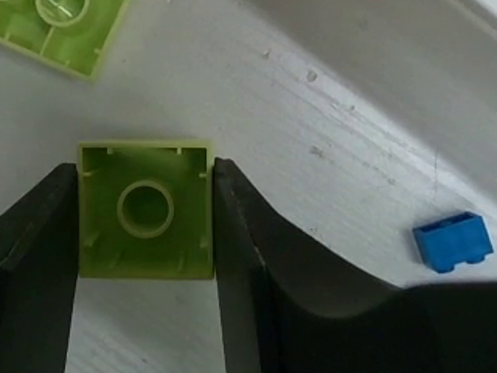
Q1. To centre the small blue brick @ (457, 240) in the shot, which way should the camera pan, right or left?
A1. Right

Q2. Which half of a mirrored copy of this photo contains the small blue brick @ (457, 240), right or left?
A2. Left

